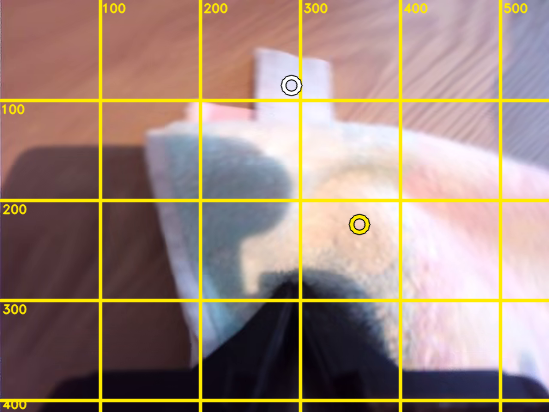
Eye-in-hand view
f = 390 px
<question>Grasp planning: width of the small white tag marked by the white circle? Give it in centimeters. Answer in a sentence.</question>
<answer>The small white tag marked by the white circle is approximately 3.2 centimeters in width.</answer>
